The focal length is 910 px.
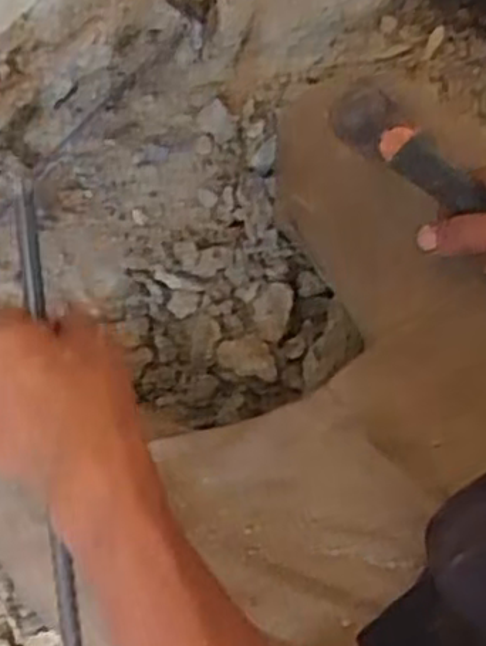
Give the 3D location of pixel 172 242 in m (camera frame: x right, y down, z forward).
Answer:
(-0.062, -0.071, 0.793)

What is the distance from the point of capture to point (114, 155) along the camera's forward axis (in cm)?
78.7

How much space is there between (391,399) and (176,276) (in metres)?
0.264

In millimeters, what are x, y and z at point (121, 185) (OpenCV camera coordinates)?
(-106, -120, 786)

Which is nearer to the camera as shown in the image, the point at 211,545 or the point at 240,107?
the point at 211,545

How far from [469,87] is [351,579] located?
532mm

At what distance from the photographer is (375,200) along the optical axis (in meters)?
0.678

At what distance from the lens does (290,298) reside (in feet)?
2.581

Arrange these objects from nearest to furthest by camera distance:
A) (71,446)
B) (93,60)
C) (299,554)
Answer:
(71,446), (299,554), (93,60)

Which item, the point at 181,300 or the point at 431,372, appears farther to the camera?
the point at 181,300

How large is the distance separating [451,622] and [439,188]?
26.3 centimetres

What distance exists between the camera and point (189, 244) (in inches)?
31.28

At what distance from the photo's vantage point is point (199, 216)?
31.69 inches

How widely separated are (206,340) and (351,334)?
12.9 cm

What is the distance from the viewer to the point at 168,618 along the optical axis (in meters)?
0.387

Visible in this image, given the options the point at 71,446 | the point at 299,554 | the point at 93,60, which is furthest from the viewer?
the point at 93,60

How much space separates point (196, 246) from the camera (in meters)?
0.796

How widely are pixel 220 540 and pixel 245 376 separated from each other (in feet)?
0.774

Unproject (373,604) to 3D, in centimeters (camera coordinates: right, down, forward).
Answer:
(7.5, 16.3, 53.8)

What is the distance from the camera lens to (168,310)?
787 millimetres

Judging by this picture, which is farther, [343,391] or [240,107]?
[240,107]

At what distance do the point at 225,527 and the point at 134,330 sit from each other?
0.251 m

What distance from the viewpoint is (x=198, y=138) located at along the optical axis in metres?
0.811
